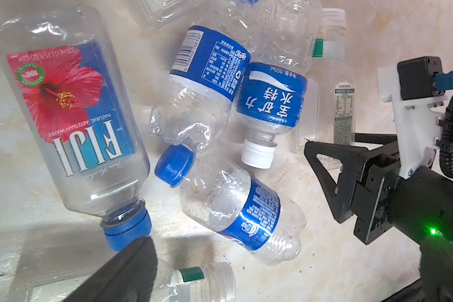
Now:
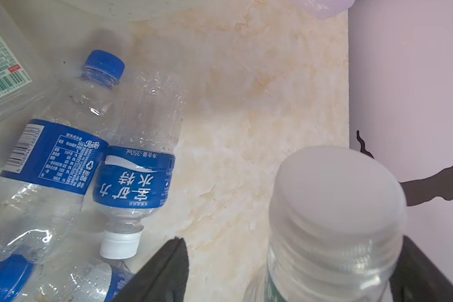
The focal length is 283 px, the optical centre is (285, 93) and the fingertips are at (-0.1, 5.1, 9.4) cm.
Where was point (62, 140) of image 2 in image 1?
[218, 47]
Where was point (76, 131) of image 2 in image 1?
[229, 39]
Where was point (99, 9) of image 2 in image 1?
out of view
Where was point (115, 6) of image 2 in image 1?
out of view
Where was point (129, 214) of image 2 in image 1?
[270, 128]
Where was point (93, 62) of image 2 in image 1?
out of view
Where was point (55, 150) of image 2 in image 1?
[213, 55]
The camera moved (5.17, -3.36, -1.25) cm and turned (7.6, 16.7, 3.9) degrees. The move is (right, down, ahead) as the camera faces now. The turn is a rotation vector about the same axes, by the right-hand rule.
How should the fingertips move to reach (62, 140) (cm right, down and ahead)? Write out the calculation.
Match in image 1: (218, 47)
Lens distortion: small
With the camera's turn undone = (218, 47) rotated by (-7.6, -16.7, -3.9) degrees = (121, 90)
Parallax in x = 121 - 62 = 59 px
Pixels from centre = 121 - 285 = -164 px
Depth = (focal length * move right - pixels from centre * move ahead) / parallax = (283 * 5.17 - (-164) * (-1.25)) / 59 = (1463.11 - 205) / 59 = 1258.11 / 59 = 21.3 cm
Right of the camera ~ -16.8 cm
Down from the camera ~ 3.4 cm
Offset = (right, down, depth) - fingertips = (-16.8, 3.4, 21.3) - (-0.1, 5.1, 9.4) = (-16.7, -1.7, 11.9) cm
Between the fingers? no
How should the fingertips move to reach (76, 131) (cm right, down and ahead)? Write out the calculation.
Match in image 1: (229, 39)
Lens distortion: small
With the camera's turn undone = (229, 39) rotated by (-7.6, -16.7, -3.9) degrees = (134, 81)
Parallax in x = 134 - 76 = 58 px
Pixels from centre = 134 - 285 = -151 px
Depth = (focal length * move right - pixels from centre * move ahead) / parallax = (283 * 5.17 - (-151) * (-1.25)) / 58 = (1463.11 - 188.75) / 58 = 1274.36 / 58 = 22.0 cm
Right of the camera ~ -16.3 cm
Down from the camera ~ 2.7 cm
Offset = (right, down, depth) - fingertips = (-16.3, 2.7, 22.0) - (-0.1, 5.1, 9.4) = (-16.2, -2.4, 12.6) cm
Between the fingers? no
